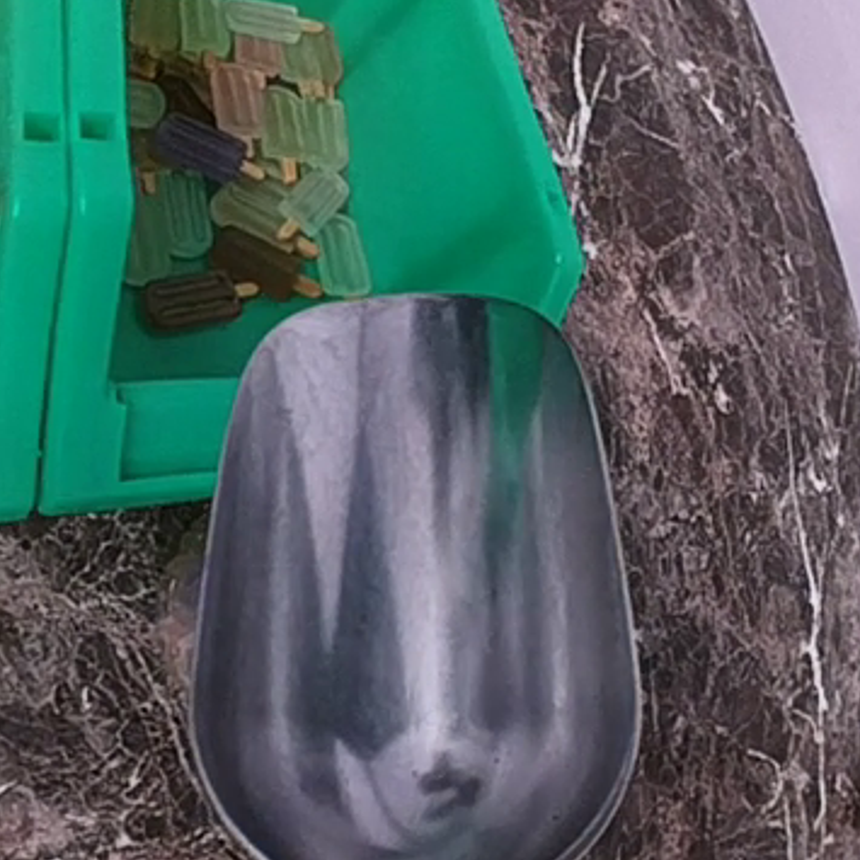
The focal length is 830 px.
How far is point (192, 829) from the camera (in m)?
0.26
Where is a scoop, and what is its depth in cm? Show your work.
Pixel: (417, 730)
Endpoints: (192, 706), (638, 706)
Size in the image = 638 - 192 = 446 px
Physical size: about 5.6 cm
Distance from the camera = focal length * physical size / size in the image = 830 * 5.6 / 446 = 10.4 cm
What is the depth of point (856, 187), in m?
0.44
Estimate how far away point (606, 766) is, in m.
0.10
